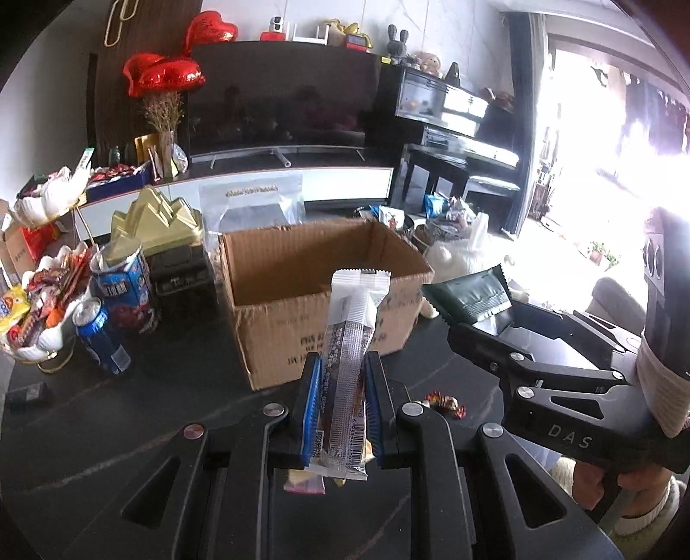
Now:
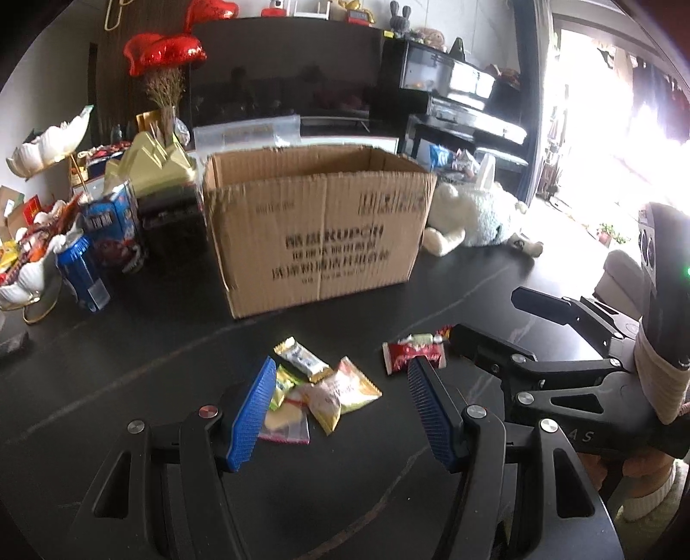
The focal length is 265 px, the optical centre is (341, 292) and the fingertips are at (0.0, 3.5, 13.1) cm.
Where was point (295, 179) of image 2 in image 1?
[310, 297]
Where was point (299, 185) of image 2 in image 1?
[313, 302]
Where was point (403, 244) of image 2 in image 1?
[399, 327]
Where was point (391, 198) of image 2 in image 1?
[392, 299]
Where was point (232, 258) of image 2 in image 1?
[254, 354]
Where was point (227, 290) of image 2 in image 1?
[249, 373]
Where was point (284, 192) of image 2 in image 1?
[301, 308]
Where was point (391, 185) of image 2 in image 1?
[393, 289]
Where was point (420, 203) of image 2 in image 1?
[417, 297]
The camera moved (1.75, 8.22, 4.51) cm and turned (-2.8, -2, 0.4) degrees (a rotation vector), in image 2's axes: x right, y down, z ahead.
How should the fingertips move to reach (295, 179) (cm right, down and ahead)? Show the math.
In image 1: (310, 297)
Lens distortion: too large to triangulate
Estimated depth ≈ 19.6 cm
Right of the camera ≈ -3.7 cm
Down from the camera ≈ -9.1 cm
Offset = (right, down, depth) − fingertips = (-3.7, -9.1, 19.6) − (0.0, 3.5, 13.1) = (-3.7, -12.6, 6.5) cm
Would the fingertips close on that exact spot? no
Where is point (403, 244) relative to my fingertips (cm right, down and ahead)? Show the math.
In image 1: (399, 327)
Lens distortion: small
With the camera's turn undone = (399, 327) rotated by (2.8, 2, -0.4) degrees = (409, 314)
Parallax in y = 314 − 244 = 70 px
Pixels from centre = 314 − 292 = 22 px
Depth = (focal length × move down − pixels from centre × move ahead) / parallax = (265 × 8.22 − 22 × 4.51) / 70 = (2178.3 − 99.22) / 70 = 2079.08 / 70 = 29.7 cm
Right of the camera ≈ 7.1 cm
Down from the camera ≈ -5.6 cm
Offset = (right, down, depth) − fingertips = (7.1, -5.6, 29.7) − (0.0, 3.5, 13.1) = (7.1, -9.1, 16.6) cm
Would the fingertips close on that exact spot? no
